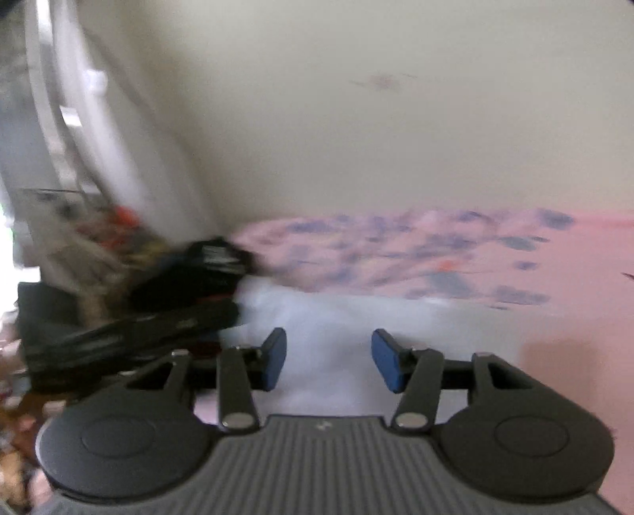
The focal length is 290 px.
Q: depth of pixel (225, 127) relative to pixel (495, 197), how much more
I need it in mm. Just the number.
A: 184
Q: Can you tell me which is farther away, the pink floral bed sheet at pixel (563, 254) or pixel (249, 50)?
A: pixel (249, 50)
